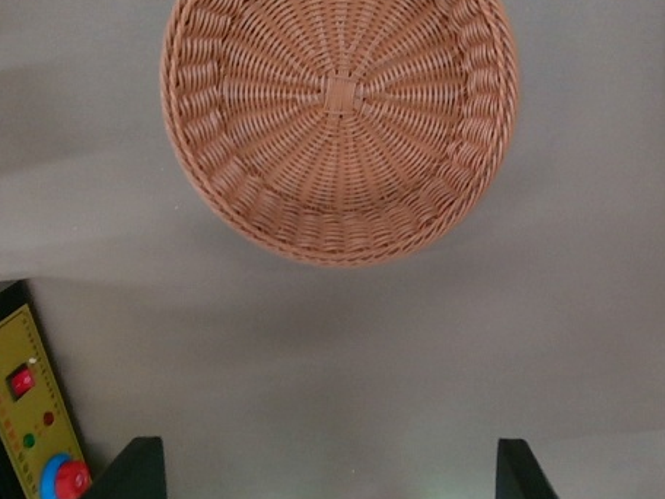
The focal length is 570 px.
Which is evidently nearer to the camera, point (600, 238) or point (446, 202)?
point (446, 202)

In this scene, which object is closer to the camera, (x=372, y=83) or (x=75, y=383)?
(x=372, y=83)

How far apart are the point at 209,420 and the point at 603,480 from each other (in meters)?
0.465

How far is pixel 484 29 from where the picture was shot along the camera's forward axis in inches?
17.67

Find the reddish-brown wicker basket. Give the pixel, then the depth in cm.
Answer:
(340, 85), 50.2 cm

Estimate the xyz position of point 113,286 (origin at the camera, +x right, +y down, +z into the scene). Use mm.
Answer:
(-223, 39, 595)

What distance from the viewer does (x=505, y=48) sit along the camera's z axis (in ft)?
1.450

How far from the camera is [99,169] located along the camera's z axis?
55.6 centimetres

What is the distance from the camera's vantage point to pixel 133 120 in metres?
0.539

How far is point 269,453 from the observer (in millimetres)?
650

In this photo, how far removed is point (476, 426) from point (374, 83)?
1.272ft

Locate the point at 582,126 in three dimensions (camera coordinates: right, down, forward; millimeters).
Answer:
(234, -115, 513)

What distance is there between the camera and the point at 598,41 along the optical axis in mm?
490

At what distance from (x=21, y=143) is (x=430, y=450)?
1.728ft

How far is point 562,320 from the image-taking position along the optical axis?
0.576m

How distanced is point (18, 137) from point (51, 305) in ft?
0.560

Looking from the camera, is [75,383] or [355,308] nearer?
[355,308]

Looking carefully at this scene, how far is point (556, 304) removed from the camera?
570 millimetres

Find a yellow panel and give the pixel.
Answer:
[32, 404]
